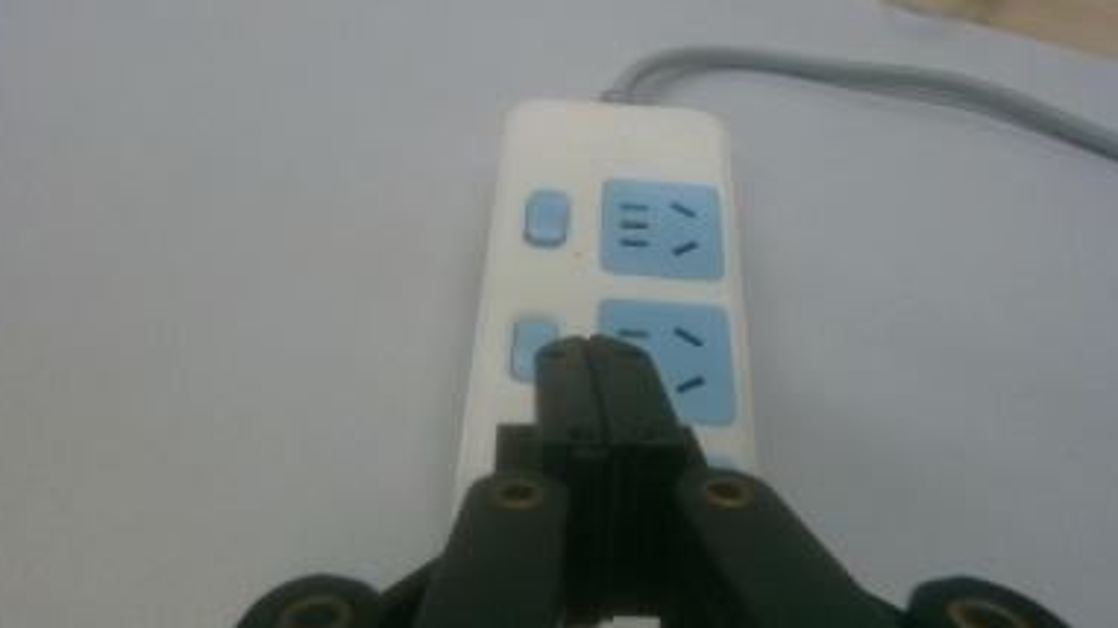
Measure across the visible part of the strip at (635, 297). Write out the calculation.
Actual size ≈ 7.2 cm
Endpoints: (480, 306), (741, 292)
Size in pixels = √((741 − 480)² + (306 − 292)²) = 261 px
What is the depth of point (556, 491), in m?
0.07
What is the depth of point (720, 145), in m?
0.20
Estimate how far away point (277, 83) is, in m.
0.25
